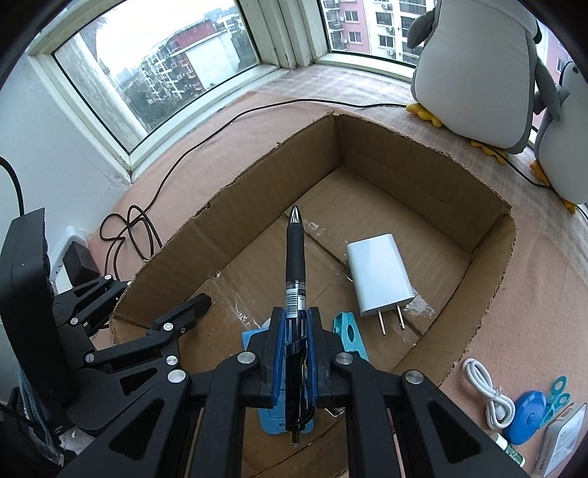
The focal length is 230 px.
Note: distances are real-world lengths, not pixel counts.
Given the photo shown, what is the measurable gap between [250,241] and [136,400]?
0.160 meters

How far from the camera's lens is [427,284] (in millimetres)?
146

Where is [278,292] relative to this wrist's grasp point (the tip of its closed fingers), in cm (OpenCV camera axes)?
(-1.4, -0.8, 4.3)

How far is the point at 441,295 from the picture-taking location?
0.457 feet

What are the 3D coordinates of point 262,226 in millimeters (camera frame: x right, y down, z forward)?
(-28, -25, 197)

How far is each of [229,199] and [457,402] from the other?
228 mm

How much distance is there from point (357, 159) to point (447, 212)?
9.3cm

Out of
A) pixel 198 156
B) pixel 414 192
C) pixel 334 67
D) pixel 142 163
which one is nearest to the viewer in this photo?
pixel 414 192

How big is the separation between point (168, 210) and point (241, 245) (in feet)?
0.455

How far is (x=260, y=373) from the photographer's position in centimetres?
7.1

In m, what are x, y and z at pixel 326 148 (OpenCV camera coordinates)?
(0.028, -0.095, 0.185)

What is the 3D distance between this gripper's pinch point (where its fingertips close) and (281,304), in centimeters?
4.0

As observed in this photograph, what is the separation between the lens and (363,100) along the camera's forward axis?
274 mm

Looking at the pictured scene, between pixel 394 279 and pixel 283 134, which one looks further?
pixel 283 134

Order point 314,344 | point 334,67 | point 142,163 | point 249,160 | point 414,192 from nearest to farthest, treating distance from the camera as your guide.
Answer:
point 314,344 < point 414,192 < point 249,160 < point 142,163 < point 334,67

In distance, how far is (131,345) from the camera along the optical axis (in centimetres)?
10.6

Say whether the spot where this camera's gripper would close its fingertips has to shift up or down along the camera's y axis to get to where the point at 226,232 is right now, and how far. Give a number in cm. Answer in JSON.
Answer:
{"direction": "up", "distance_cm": 5.5}

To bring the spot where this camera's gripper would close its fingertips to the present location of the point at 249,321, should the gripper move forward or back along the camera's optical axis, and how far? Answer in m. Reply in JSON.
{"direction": "forward", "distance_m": 0.038}

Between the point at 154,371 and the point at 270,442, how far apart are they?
0.094 m

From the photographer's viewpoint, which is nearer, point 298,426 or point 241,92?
point 298,426

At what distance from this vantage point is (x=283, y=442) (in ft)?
0.392

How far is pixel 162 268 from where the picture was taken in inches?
5.89

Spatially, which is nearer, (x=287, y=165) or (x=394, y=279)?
(x=394, y=279)

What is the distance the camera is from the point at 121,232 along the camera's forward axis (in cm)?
25.6

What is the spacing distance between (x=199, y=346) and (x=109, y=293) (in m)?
0.089

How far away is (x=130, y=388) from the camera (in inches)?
3.37

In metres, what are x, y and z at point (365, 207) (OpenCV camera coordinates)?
(0.060, -0.041, 0.184)
